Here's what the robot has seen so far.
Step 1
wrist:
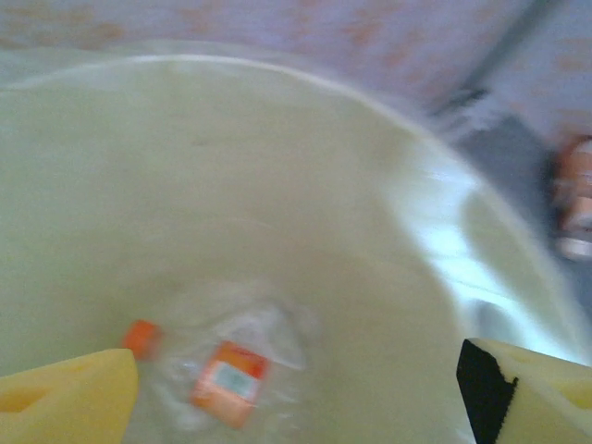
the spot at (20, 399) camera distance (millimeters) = 73
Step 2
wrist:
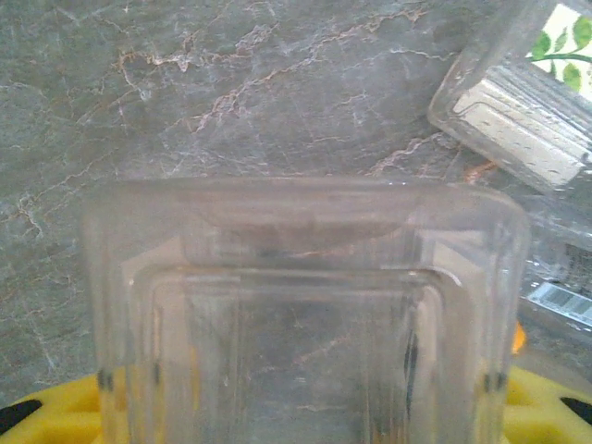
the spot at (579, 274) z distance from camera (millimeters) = 135
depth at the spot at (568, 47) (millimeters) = 136
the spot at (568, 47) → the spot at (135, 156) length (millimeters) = 193
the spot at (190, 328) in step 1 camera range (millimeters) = 346
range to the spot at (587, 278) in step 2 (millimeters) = 135
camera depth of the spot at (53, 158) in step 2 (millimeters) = 183
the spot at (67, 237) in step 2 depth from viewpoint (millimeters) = 182
